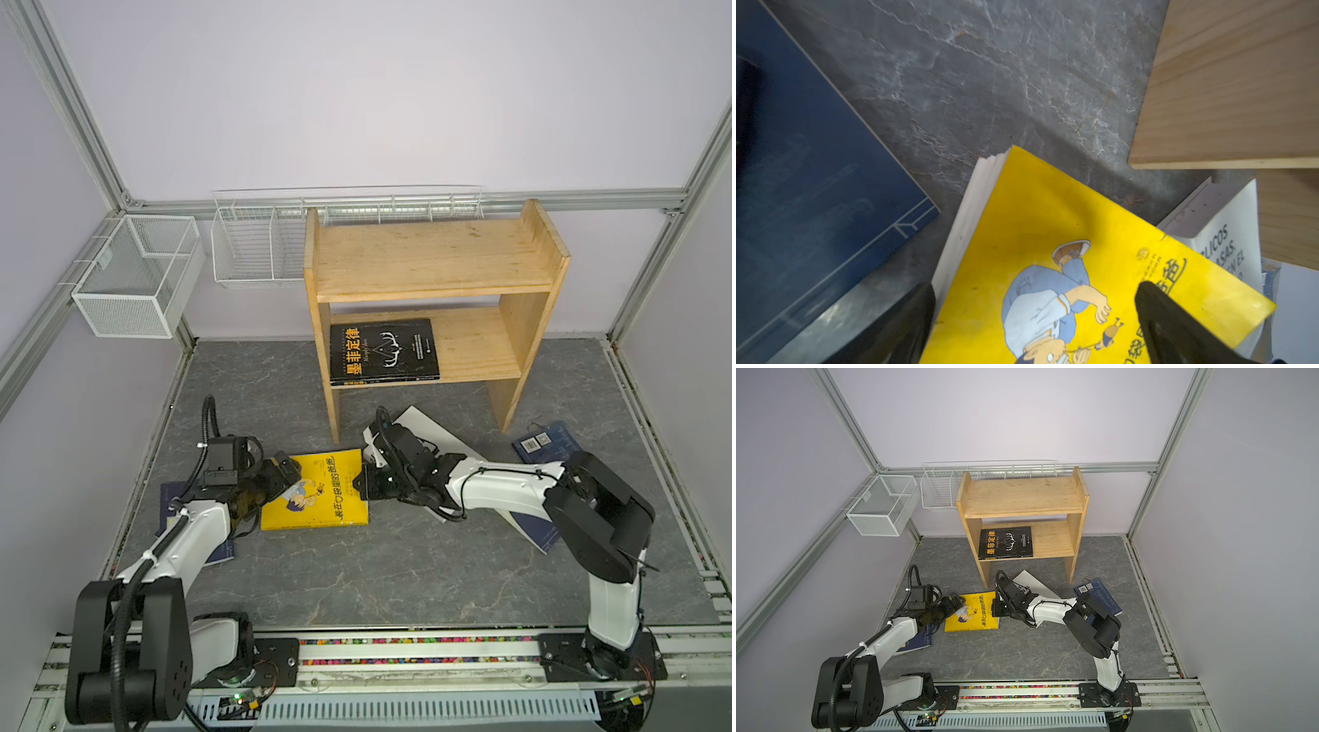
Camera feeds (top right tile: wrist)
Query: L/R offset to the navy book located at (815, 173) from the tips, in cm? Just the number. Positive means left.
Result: 8.9
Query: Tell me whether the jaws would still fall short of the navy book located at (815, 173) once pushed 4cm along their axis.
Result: no
